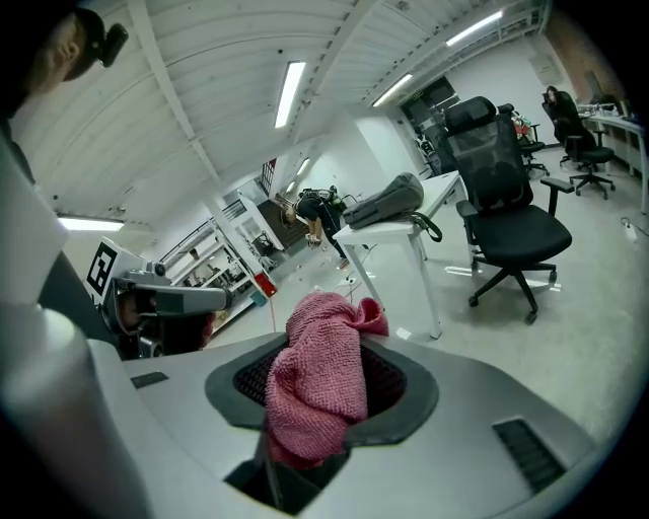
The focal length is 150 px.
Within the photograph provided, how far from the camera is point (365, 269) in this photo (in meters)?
1.982

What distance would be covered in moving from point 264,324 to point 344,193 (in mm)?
4700

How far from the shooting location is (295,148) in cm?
353.9

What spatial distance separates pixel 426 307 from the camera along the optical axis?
2.247ft

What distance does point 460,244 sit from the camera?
1249 mm

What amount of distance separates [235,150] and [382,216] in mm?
3348

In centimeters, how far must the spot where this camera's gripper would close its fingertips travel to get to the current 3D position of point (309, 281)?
259.2

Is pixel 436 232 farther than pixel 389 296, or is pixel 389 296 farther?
pixel 389 296

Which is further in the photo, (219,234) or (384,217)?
(219,234)

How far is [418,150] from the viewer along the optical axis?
12.877 ft

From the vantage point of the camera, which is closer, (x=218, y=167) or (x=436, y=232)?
(x=436, y=232)

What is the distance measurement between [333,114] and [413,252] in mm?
4437

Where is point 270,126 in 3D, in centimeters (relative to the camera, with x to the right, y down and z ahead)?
(-102.4, -261.1, 243.2)

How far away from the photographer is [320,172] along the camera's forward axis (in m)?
5.388

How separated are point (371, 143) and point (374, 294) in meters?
3.844

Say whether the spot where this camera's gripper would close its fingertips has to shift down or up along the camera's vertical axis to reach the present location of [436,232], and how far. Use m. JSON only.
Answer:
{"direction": "up", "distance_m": 0.140}

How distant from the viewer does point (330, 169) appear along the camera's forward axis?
4.880 m

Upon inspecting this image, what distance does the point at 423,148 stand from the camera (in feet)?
11.452

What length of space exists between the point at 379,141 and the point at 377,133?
0.259 meters

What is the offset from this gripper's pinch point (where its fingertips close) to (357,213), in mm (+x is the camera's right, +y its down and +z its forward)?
(193, -278, 660)

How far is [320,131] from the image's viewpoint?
3.674 m

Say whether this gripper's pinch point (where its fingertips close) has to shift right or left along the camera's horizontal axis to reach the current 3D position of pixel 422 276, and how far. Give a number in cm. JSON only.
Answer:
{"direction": "right", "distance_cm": 44.7}

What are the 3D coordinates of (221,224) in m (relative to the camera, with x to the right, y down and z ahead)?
(-2.202, -0.709, 2.999)

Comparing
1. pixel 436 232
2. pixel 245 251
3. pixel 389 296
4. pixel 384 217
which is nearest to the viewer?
pixel 436 232

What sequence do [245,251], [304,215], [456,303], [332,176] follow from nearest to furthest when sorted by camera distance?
[456,303] < [304,215] < [245,251] < [332,176]

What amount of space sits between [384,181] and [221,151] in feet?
12.248

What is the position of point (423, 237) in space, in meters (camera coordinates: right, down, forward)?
(1.324, -0.247, 1.776)
